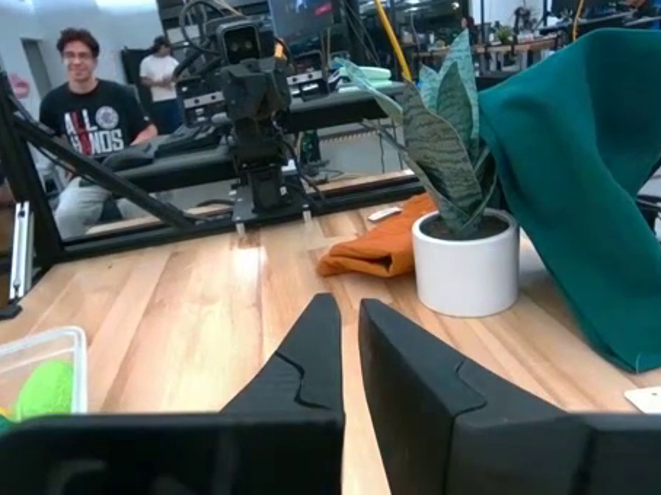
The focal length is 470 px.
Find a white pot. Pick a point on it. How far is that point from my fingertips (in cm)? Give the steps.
Where the fingertips would meet: pixel (339, 317), depth ~ 10.9 cm
White pot: pixel (465, 270), depth ~ 41.6 cm
Ahead = object depth - fingertip depth = 41.6 - 10.9 = 30.7 cm
Right of the fingertips ~ 14.1 cm
Down from the fingertips ~ 1.0 cm
Total distance = sqrt(ahead**2 + right**2 + down**2) = sqrt(30.7**2 + 14.1**2 + 1.0**2) = 33.8 cm
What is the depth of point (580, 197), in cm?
36.0
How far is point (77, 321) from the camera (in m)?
0.560
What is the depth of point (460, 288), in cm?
42.5
